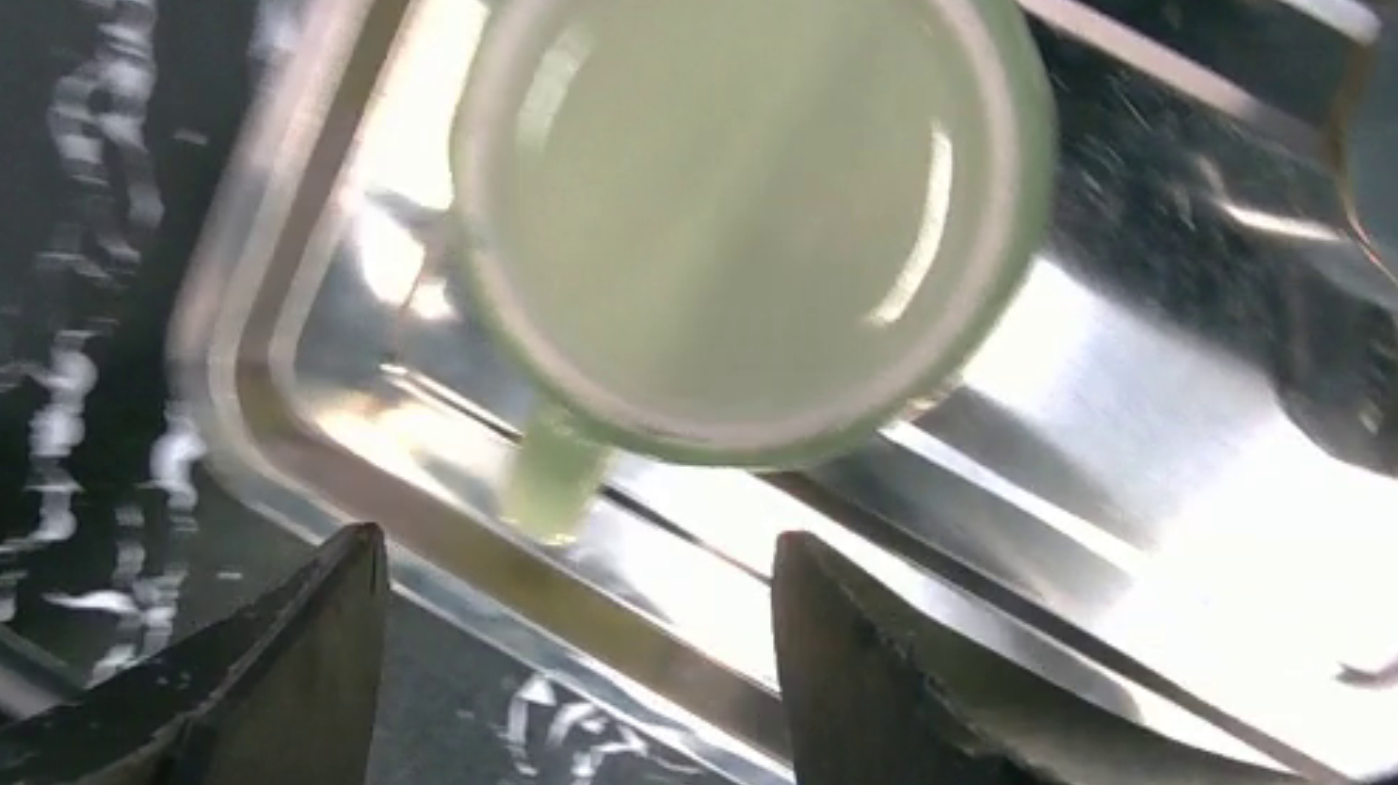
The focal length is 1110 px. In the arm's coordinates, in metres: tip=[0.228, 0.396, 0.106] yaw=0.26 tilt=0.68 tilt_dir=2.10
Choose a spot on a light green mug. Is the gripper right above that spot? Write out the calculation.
Light green mug: at (752, 151)
Where the gripper would land: (619, 490)
Error right in the image: about 0.022 m
Error up in the image: about 0.053 m
Image right, in the arm's axes = (cos(yaw), sin(yaw)) = (cos(0.26), sin(0.26)) = (0.966, 0.257)
Image up, in the arm's axes = (-sin(yaw), cos(yaw)) = (-0.257, 0.966)
Move = error right * image right + error up * image up = 0.022 * (0.966, 0.257) + 0.053 * (-0.257, 0.966) = (0.008, 0.057) m
Target = tip + move = (0.228, 0.396) + (0.008, 0.057) = (0.236, 0.453) m
Distance to move = sqrt(0.008^2 + 0.057^2) = 0.058 m
Lined up (within 0.02 m)? 0.058 >= 0.02, so no
